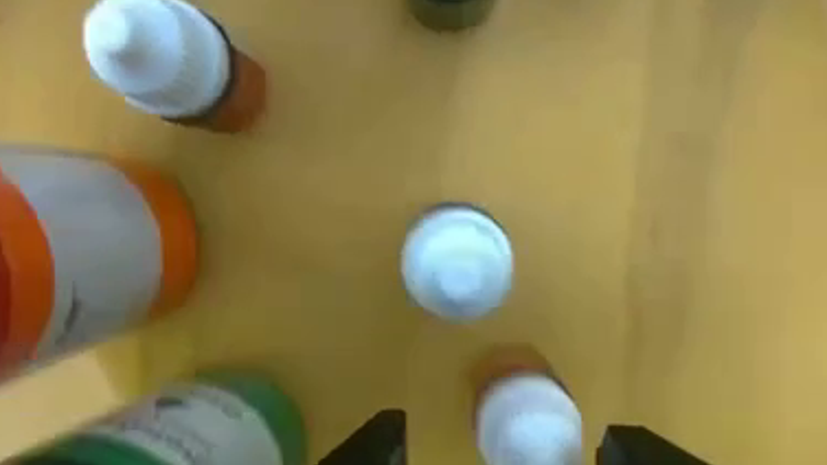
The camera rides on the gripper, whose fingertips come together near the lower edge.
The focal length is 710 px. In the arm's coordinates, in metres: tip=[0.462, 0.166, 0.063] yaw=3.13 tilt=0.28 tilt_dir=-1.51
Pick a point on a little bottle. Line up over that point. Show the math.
Little bottle: at (525, 411)
Going straight down, the gripper lands at: (512, 446)
Error right in the picture ≈ 0.003 m
Error up in the picture ≈ 0.005 m
Picture right, in the arm's axes = (cos(yaw), sin(yaw)) = (cos(3.13), sin(3.13)) = (-1.000, 0.012)
Picture up, in the arm's axes = (-sin(yaw), cos(yaw)) = (-0.012, -1.000)
Move = error right × picture right + error up × picture up = 0.003 × (-1.000, 0.012) + 0.005 × (-0.012, -1.000) = (-0.003, -0.005) m
New position = tip + move = (0.462, 0.166) + (-0.003, -0.005) = (0.459, 0.161) m
Length of the move = √((-0.003)² + (-0.005)²) = 0.006 m
Already lined up (within 0.02 m)? 0.006 < 0.02, so yes
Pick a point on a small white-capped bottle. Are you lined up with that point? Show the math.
Small white-capped bottle: at (165, 55)
Going straight down, the gripper lands at: (512, 446)
Error right in the picture ≈ -0.050 m
Error up in the picture ≈ 0.057 m
Picture right, in the arm's axes = (cos(yaw), sin(yaw)) = (cos(3.13), sin(3.13)) = (-1.000, 0.012)
Picture up, in the arm's axes = (-sin(yaw), cos(yaw)) = (-0.012, -1.000)
Move = error right × picture right + error up × picture up = -0.050 × (-1.000, 0.012) + 0.057 × (-0.012, -1.000) = (0.049, -0.058) m
New position = tip + move = (0.462, 0.166) + (0.049, -0.058) = (0.511, 0.108) m
Length of the move = √(0.049² + (-0.058)²) = 0.076 m
Lined up (within 0.02 m)? 0.076 ≥ 0.02, so no
